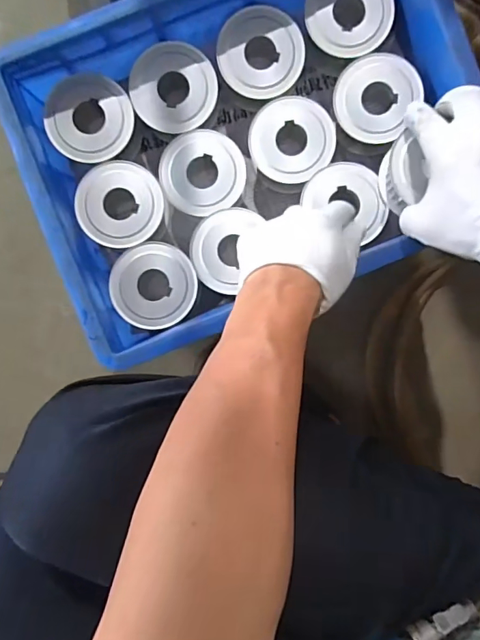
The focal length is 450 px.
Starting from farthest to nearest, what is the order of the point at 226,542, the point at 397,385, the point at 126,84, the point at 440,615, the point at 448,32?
1. the point at 397,385
2. the point at 126,84
3. the point at 448,32
4. the point at 440,615
5. the point at 226,542

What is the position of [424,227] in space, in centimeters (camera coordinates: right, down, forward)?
(14.9, -7.5, 35.8)

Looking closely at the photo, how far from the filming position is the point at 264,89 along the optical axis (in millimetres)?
438

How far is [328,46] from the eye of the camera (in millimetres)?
426

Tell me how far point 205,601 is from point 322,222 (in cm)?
27.7

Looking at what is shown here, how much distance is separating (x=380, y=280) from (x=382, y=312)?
49 millimetres

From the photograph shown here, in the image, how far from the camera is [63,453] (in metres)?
0.27

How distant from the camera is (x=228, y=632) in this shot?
0.20 meters

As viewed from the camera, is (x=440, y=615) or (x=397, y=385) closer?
(x=440, y=615)

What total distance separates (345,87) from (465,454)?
1.786ft

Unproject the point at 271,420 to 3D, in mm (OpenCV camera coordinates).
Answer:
(18, 56, 254)

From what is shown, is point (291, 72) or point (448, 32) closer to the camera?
point (448, 32)

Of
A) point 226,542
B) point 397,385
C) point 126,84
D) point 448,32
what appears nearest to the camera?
point 226,542

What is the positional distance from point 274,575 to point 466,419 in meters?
0.56

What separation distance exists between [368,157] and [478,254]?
0.20 m

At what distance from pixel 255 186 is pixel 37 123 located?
0.743 feet

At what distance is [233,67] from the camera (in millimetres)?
428

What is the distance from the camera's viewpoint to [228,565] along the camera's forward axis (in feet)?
0.68

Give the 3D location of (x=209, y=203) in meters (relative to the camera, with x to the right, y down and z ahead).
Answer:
(-0.030, -0.117, 0.448)

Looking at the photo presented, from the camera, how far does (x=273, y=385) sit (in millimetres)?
267

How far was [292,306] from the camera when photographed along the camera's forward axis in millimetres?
305

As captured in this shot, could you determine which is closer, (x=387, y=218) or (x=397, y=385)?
(x=387, y=218)

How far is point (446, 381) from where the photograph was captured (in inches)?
27.01
